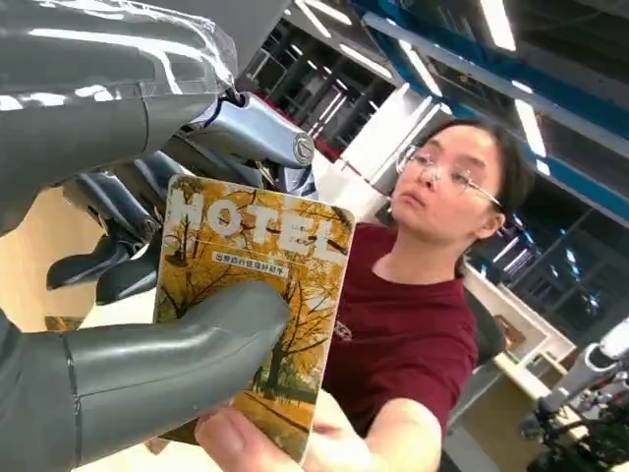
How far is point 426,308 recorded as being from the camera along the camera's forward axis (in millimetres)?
697

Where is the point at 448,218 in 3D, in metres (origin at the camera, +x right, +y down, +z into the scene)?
(0.207, -0.027, 0.675)

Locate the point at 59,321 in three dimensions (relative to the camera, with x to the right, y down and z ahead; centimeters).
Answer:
(-27.6, 9.2, 43.2)

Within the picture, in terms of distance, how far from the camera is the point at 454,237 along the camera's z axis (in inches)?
27.12

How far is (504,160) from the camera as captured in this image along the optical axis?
0.658m

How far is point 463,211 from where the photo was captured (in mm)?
668

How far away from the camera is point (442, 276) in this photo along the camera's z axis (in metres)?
0.727

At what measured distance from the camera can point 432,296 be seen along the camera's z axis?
70.3cm

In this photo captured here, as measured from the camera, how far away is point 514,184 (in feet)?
2.185

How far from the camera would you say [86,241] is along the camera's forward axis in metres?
0.573
